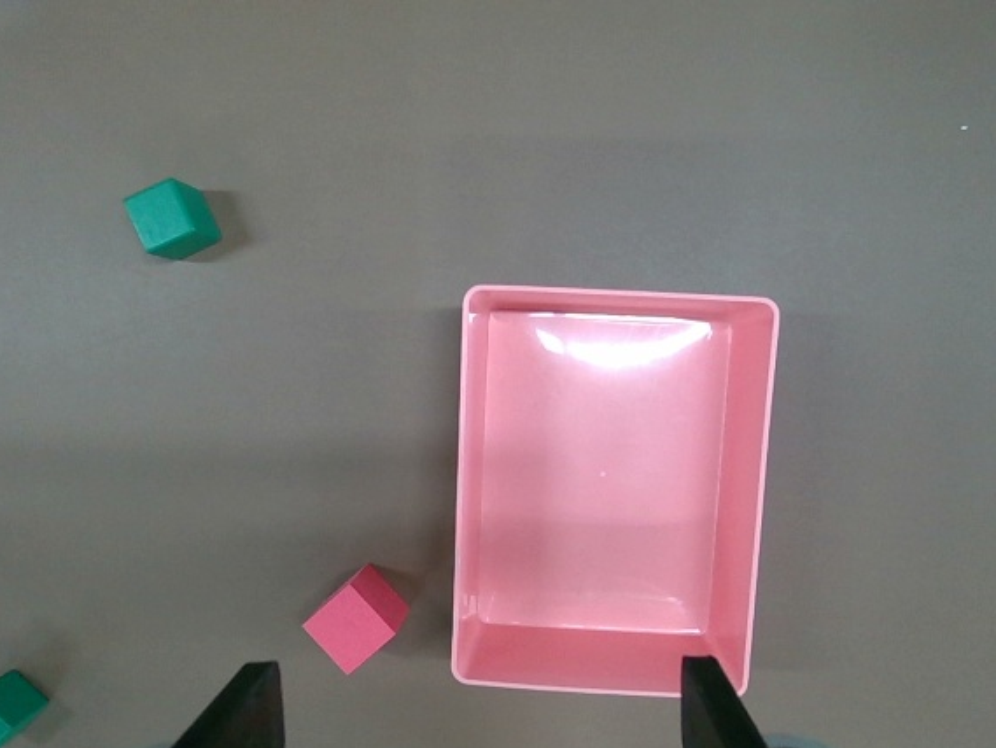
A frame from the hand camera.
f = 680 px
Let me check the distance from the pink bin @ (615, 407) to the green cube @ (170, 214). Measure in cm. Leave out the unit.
41.7
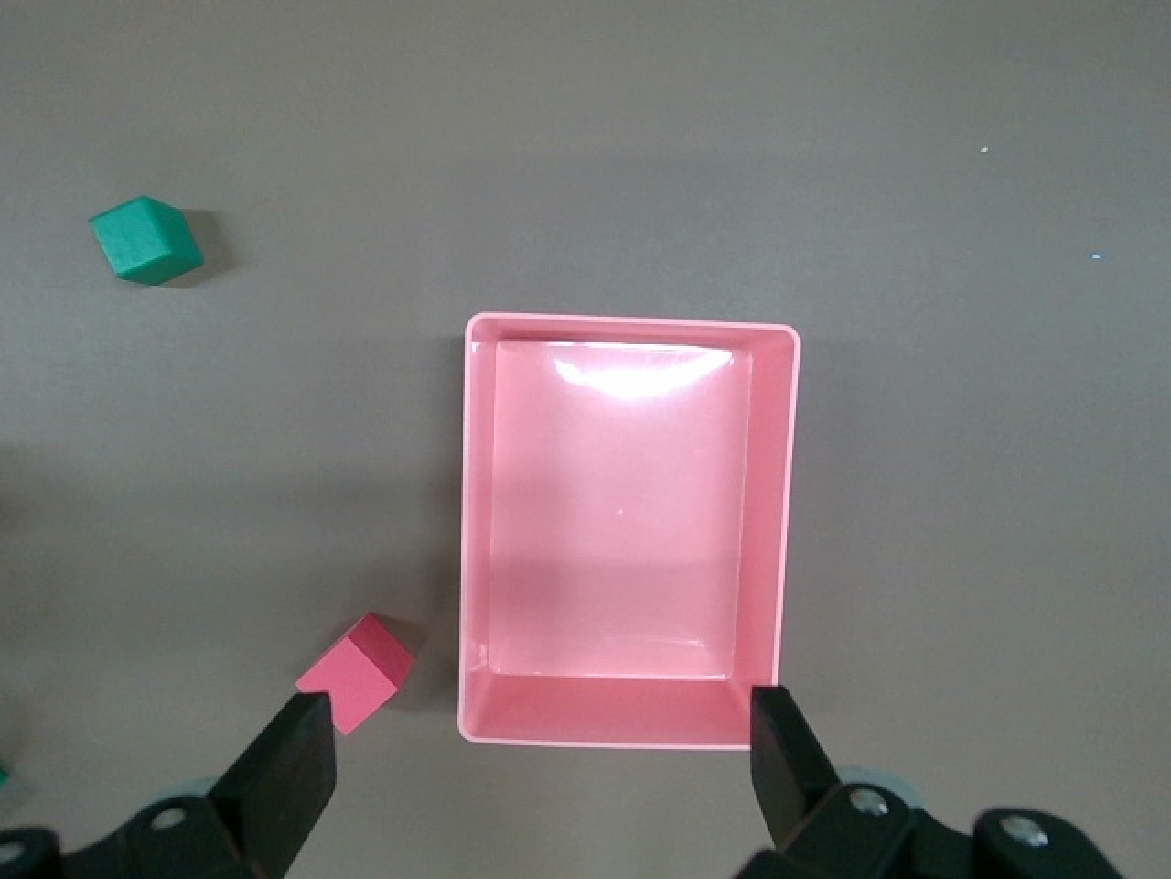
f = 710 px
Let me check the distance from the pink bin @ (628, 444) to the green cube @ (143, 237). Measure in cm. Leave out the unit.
41.5
